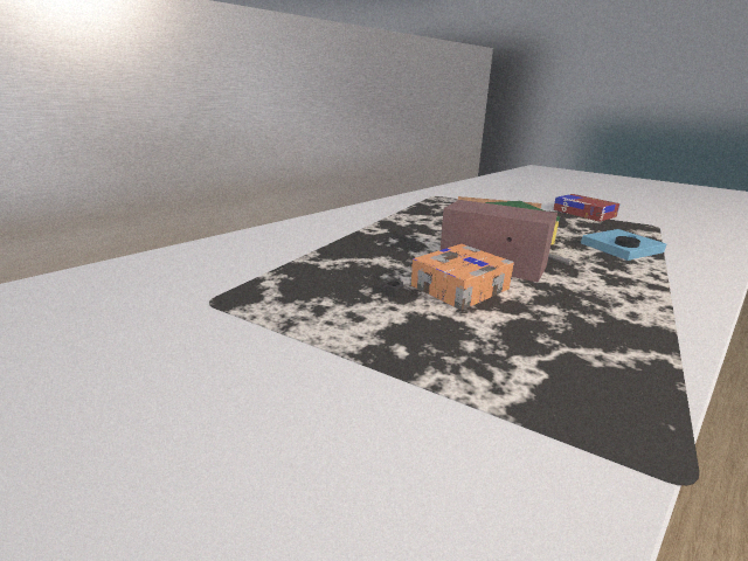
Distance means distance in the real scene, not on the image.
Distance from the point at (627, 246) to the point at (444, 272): 0.283 m
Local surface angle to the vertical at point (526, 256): 0 degrees
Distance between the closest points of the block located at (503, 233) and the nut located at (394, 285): 0.095 m
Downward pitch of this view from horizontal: 25 degrees
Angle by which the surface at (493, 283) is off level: 90 degrees
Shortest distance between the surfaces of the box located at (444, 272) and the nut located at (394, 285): 0.014 m
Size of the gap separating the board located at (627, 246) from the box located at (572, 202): 0.078 m
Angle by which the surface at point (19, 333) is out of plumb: 90 degrees
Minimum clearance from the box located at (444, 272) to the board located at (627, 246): 0.193 m
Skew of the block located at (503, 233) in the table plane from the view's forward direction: 60 degrees
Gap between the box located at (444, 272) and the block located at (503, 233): 0.011 m
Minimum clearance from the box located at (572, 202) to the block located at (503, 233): 0.251 m
